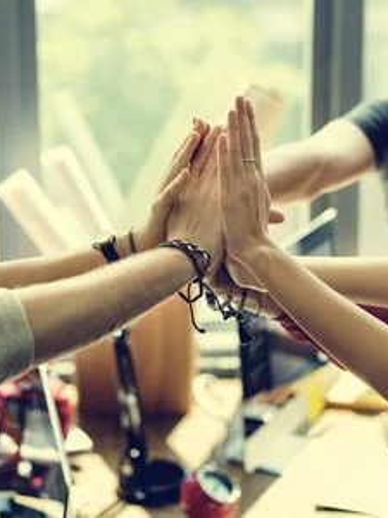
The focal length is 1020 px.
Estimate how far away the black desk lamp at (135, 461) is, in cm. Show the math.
Opposite edges: (127, 328), (134, 504)
True size ≈ 32.2 cm
Size in pixels = √((134 − 127)² + (504 − 328)²) = 176 px
Distance = focal length × true size / size in pixels = 1020 × 32.2 / 176 = 186.6 cm
